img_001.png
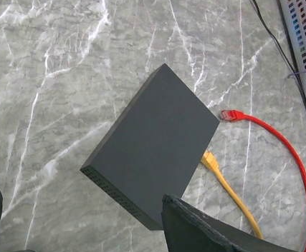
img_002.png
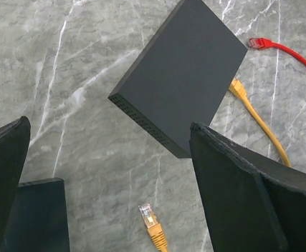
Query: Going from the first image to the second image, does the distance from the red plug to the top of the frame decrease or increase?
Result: decrease
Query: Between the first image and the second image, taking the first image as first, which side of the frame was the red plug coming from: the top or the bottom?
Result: the bottom
